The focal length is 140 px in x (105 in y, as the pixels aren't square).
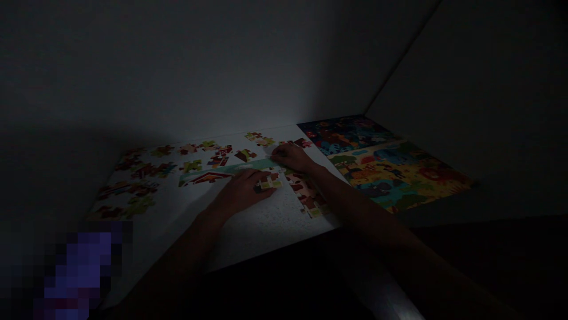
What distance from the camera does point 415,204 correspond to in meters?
0.309

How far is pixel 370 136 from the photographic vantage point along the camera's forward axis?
0.496m

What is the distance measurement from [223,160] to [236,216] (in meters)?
0.207

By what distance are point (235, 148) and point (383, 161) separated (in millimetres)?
456

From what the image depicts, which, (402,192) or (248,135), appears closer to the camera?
(402,192)

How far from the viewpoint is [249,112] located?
51.0 centimetres

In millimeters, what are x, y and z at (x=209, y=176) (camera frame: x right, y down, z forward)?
(-190, 56, 364)

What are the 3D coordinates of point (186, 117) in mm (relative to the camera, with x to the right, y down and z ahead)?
(-332, -200, 481)

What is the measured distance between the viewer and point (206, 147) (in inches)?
17.76

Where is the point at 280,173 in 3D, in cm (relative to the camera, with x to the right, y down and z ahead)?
(-0.2, 4.5, 37.4)

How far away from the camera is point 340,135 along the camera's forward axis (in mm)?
502

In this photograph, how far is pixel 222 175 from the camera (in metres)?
0.366

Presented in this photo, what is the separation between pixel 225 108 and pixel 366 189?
55.7 cm

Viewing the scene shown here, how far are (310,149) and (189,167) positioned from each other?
36.3 centimetres

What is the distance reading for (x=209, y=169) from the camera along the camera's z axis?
1.262 ft

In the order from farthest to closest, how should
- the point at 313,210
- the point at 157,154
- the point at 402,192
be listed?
the point at 157,154, the point at 402,192, the point at 313,210

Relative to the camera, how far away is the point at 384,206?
1.003 ft

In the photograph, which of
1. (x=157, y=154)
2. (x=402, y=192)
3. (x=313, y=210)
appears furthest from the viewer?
(x=157, y=154)

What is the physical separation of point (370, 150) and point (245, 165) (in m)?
0.396

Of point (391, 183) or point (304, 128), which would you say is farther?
point (304, 128)

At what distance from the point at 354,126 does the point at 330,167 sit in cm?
30.9

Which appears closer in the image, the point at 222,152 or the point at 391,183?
the point at 391,183

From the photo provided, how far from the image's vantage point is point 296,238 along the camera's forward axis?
0.846 ft
